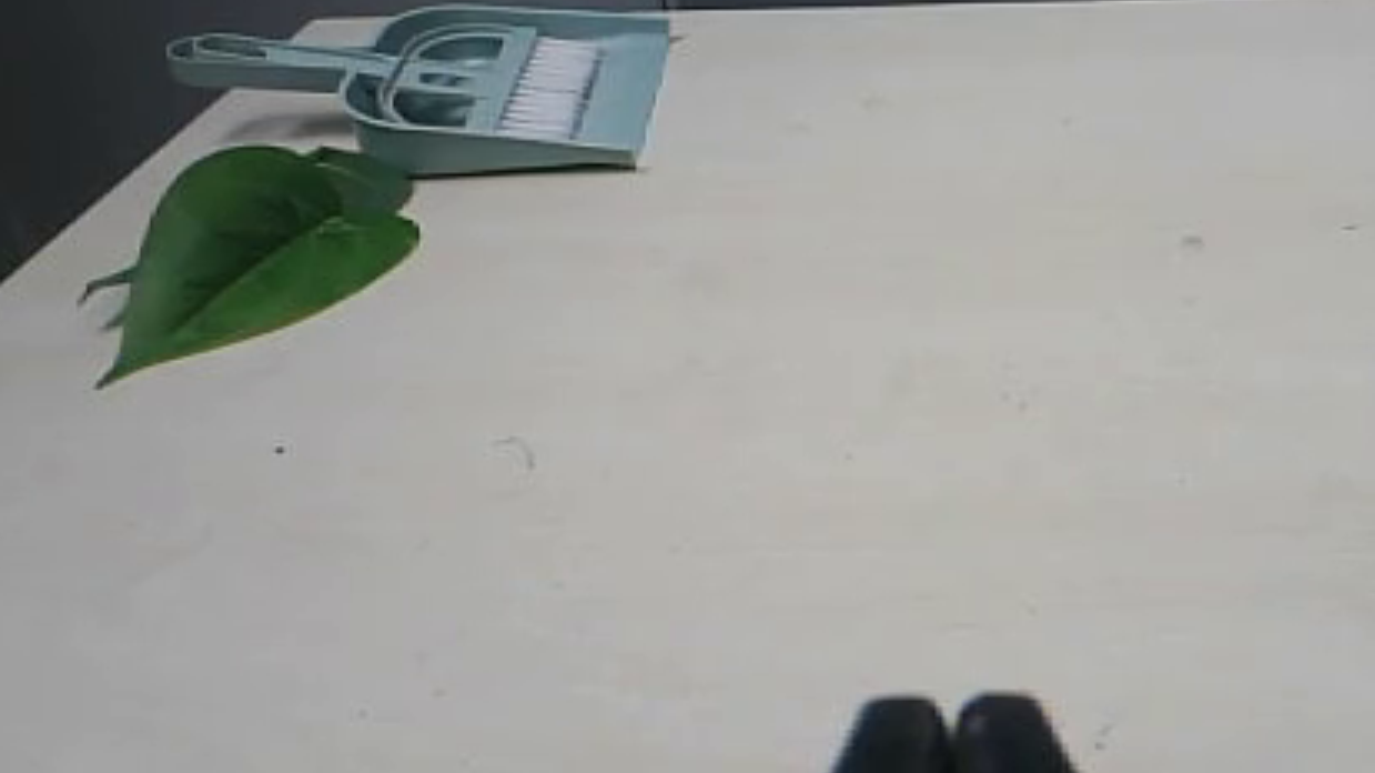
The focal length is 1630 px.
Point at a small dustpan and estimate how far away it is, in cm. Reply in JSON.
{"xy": [457, 91], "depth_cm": 61.6}
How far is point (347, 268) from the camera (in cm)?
54.1
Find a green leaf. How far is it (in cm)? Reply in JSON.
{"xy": [264, 234], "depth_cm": 54.9}
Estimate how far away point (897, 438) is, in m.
0.44
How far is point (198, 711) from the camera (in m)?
0.38
